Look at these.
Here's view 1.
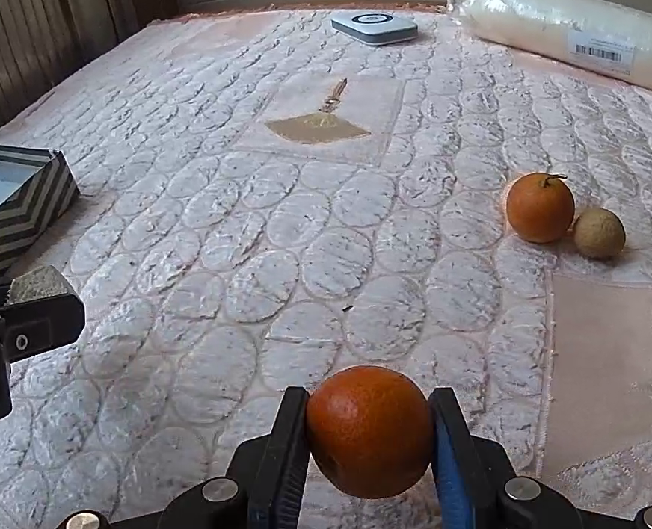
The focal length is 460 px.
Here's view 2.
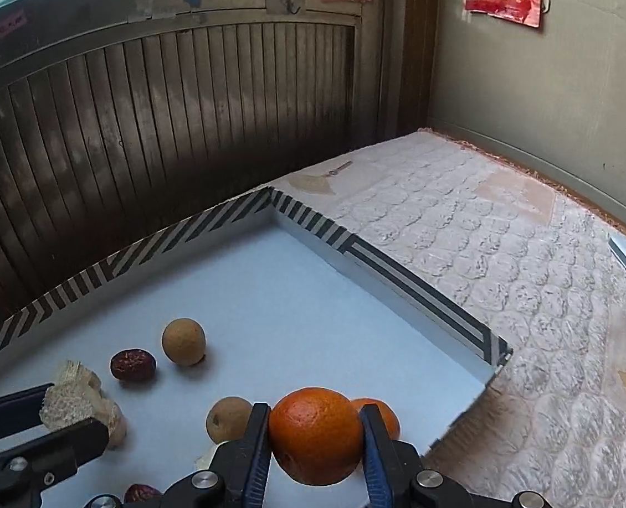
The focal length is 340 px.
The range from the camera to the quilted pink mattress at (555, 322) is 22cm.
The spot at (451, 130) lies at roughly 72cm from the camera.
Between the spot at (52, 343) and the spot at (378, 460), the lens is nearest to the spot at (378, 460).
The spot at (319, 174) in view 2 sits 40cm from the camera.
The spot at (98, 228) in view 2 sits 35cm from the camera.
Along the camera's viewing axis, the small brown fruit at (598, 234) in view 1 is 18cm out.
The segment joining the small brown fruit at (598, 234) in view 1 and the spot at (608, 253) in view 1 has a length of 1cm.
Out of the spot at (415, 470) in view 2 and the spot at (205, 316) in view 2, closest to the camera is the spot at (415, 470) in view 2.
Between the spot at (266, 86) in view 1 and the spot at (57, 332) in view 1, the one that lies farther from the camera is the spot at (266, 86) in view 1.
